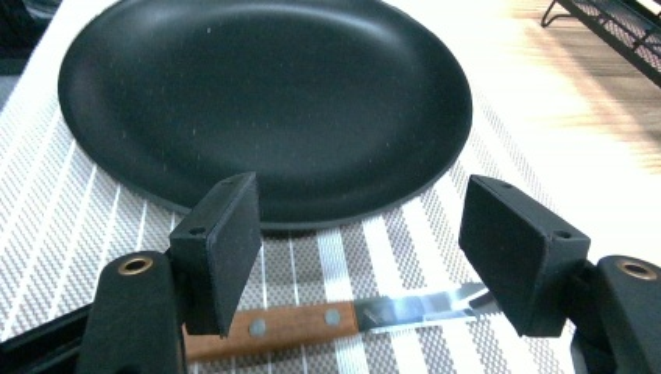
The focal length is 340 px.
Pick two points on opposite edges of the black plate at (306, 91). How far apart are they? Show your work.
True span ≈ 19.3 cm
Opposite edges: (64, 115), (470, 115)
Span in the image = 470 - 64 = 406 px
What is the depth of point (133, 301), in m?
0.058
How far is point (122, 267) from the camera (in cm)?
6.7
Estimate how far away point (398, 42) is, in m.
0.235
